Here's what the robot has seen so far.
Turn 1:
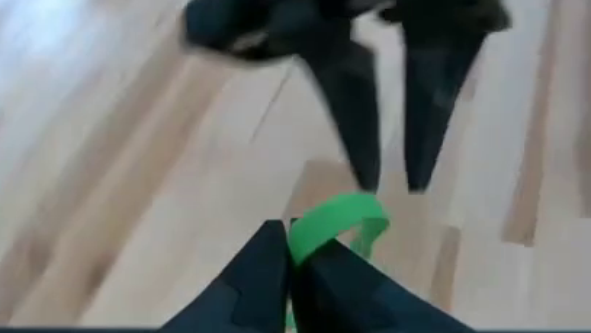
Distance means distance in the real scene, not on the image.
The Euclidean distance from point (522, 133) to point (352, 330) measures 27.4 cm.
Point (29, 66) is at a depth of 42.1 cm.
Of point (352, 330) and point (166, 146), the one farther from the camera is point (166, 146).
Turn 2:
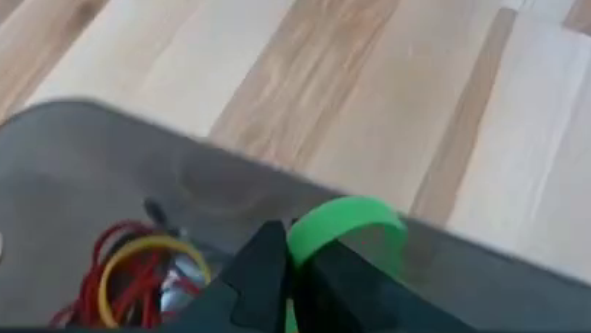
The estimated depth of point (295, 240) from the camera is 9.3 cm.
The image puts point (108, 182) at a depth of 19.8 cm.
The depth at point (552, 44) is 22.9 cm.
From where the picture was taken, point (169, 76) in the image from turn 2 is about 21.9 cm away.
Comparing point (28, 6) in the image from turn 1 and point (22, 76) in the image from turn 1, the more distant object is point (28, 6) in the image from turn 1.
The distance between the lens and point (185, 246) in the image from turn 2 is 18.6 cm.
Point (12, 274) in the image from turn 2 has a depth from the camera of 18.1 cm.
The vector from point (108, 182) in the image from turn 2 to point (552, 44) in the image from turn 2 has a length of 21.2 cm.
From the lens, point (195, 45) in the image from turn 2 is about 22.6 cm away.
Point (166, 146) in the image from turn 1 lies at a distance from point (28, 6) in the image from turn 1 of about 29.9 cm.
